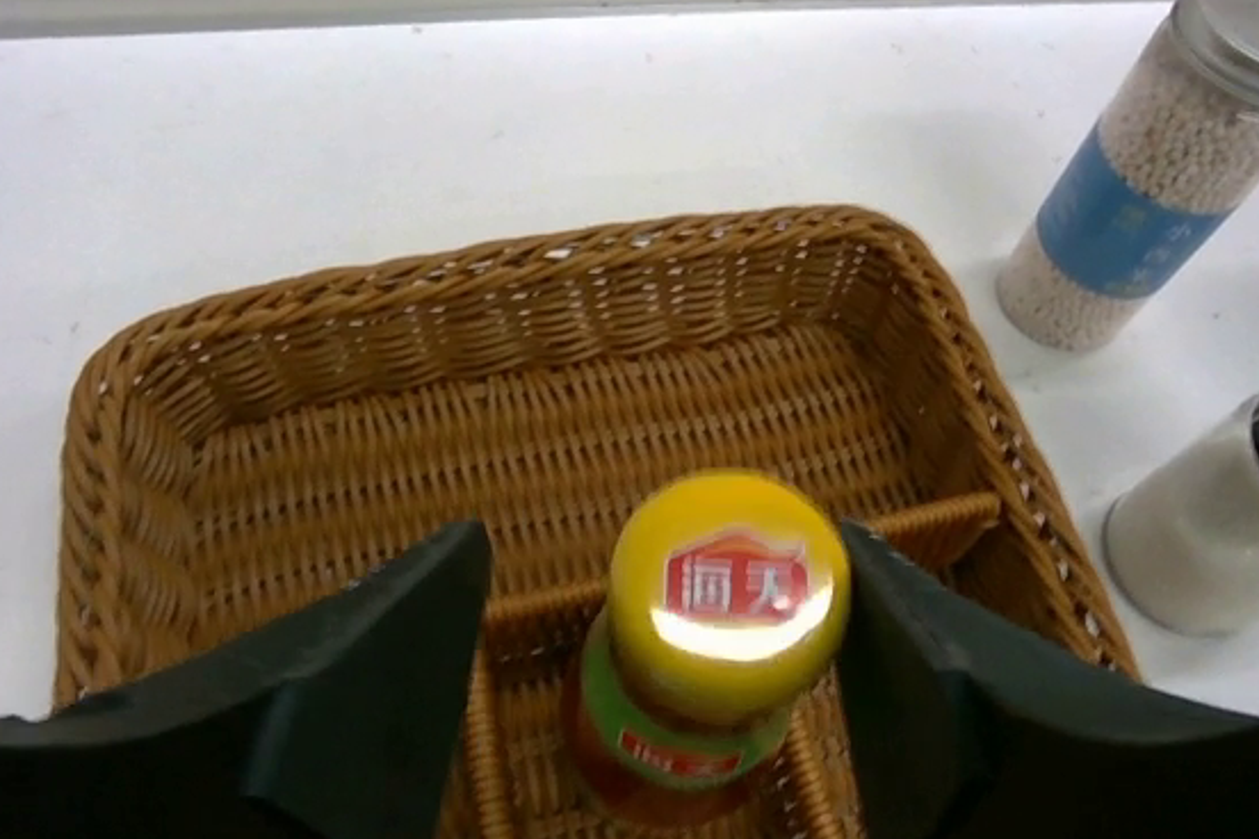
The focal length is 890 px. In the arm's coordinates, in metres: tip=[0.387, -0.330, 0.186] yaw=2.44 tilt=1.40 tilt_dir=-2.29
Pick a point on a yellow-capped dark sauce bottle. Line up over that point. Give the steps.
Yellow-capped dark sauce bottle: pixel (708, 648)
Going straight down, the gripper lands at: (650, 542)
Gap right in the picture: about 0.005 m
Gap up in the picture: about -0.026 m
Picture right, in the arm's axes = (cos(yaw), sin(yaw)) = (cos(2.44), sin(2.44)) = (-0.764, 0.645)
Picture up, in the arm's axes = (-sin(yaw), cos(yaw)) = (-0.645, -0.764)
Move = gap right * picture right + gap up * picture up = 0.005 * (-0.764, 0.645) + (-0.026) * (-0.645, -0.764) = (0.013, 0.023) m
Goal = tip + move = (0.387, -0.330) + (0.013, 0.023) = (0.400, -0.307) m
Length of the move = sqrt(0.013^2 + 0.023^2) = 0.026 m
Lined up to begin with (within 0.02 m)? 0.026 >= 0.02, so no
